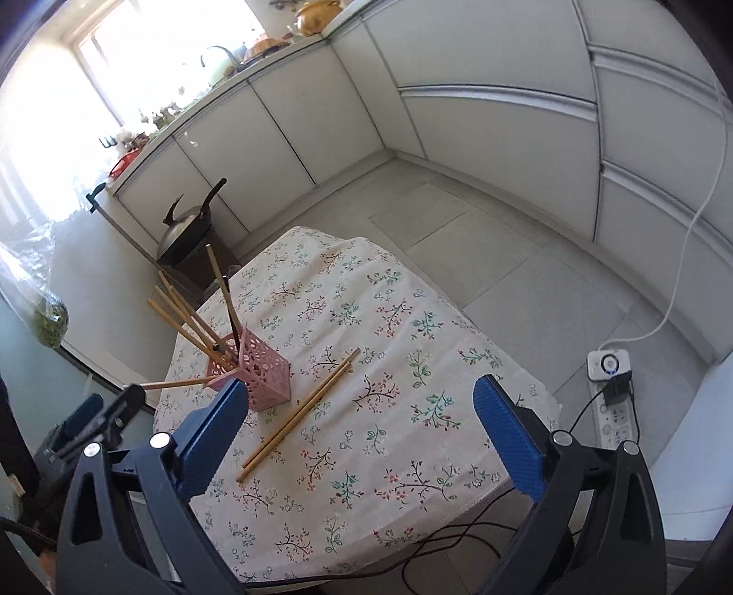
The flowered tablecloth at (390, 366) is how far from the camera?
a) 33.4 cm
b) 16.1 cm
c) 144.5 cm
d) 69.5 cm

a

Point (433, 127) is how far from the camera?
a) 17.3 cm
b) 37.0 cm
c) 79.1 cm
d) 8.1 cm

c

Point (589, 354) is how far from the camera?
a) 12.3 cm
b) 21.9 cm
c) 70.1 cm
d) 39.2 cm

d

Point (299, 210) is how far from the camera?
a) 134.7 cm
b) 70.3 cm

a

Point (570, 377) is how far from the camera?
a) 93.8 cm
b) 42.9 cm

b

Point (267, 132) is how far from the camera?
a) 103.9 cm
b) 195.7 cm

a

